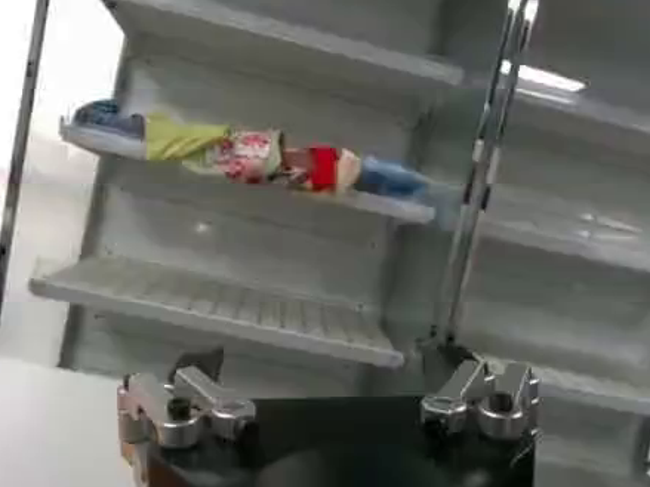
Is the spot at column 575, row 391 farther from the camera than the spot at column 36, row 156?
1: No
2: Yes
2
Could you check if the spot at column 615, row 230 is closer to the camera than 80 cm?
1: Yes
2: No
2
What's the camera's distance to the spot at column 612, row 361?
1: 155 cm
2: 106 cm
1
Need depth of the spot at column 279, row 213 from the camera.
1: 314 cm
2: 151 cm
2
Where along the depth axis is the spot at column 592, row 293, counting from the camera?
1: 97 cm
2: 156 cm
2
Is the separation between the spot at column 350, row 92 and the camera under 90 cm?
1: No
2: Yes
1
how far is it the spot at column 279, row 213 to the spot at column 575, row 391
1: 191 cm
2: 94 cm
2
